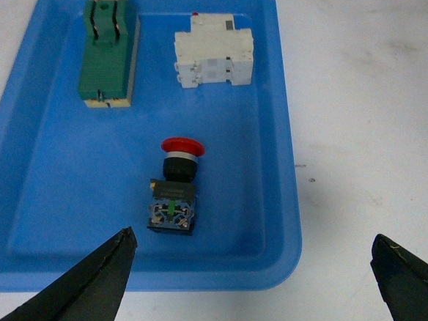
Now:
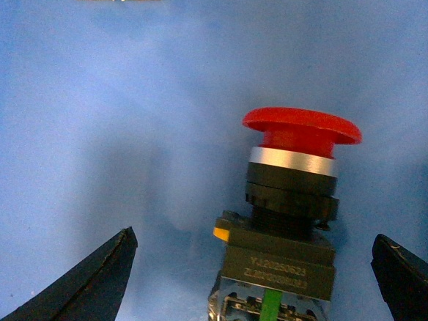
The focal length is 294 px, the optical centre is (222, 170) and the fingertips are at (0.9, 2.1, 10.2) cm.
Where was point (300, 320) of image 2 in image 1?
[182, 210]
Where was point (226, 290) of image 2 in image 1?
[154, 203]
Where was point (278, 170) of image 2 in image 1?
[173, 158]
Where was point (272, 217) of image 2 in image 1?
[172, 176]
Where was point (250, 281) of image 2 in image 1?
[163, 197]
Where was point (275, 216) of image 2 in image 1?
[173, 176]
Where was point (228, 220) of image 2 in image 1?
[154, 179]
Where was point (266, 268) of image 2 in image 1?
[168, 191]
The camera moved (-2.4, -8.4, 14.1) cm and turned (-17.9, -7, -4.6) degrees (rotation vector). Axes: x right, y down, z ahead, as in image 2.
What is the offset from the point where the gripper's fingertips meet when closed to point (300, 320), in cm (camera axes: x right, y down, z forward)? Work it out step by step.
Same point in image 1: (182, 210)
Lens distortion: small
With the camera's turn undone = (182, 210) rotated by (17.9, 7, 4.6) degrees = (219, 115)
Disparity in y = 115 - 320 = -205 px
Pixels from centre = 115 - 170 = -55 px
Depth = (focal length × move down - pixels from centre × move ahead) / disparity = (294 × (-8.4) - (-55) × 14.1) / (-205) = (-2469.6 - (-775.5)) / (-205) = -1694.1 / (-205) = 8.3 cm
Right of the camera = (x - centre x) × depth / focal length = (300 - 222) × 8.3 / 294 = 2.2 cm
Down from the camera = (y - centre y) × depth / focal length = (320 - 170) × 8.3 / 294 = 4.2 cm
Offset = (right, down, depth) - fingertips = (2.2, 4.2, 8.3) - (0.9, 2.1, 10.2) = (1.3, 2.1, -1.9) cm
Would closing now pinch that exact spot? maybe
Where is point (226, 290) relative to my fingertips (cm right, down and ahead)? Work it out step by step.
Same point in image 1: (154, 203)
Lens distortion: small
With the camera's turn undone = (154, 203) rotated by (17.9, 7, 4.6) degrees = (192, 106)
Disparity in y = 106 - 290 = -184 px
Pixels from centre = 106 - 170 = -64 px
Depth = (focal length × move down - pixels from centre × move ahead) / disparity = (294 × (-8.4) - (-64) × 14.1) / (-184) = (-2469.6 - (-902.4)) / (-184) = -1567.2 / (-184) = 8.5 cm
Right of the camera = (x - centre x) × depth / focal length = (226 - 222) × 8.5 / 294 = 0.1 cm
Down from the camera = (y - centre y) × depth / focal length = (290 - 170) × 8.5 / 294 = 3.5 cm
Offset = (right, down, depth) - fingertips = (0.1, 3.5, 8.5) - (0.9, 2.1, 10.2) = (-0.8, 1.4, -1.7) cm
Would closing now pinch that exact spot? yes
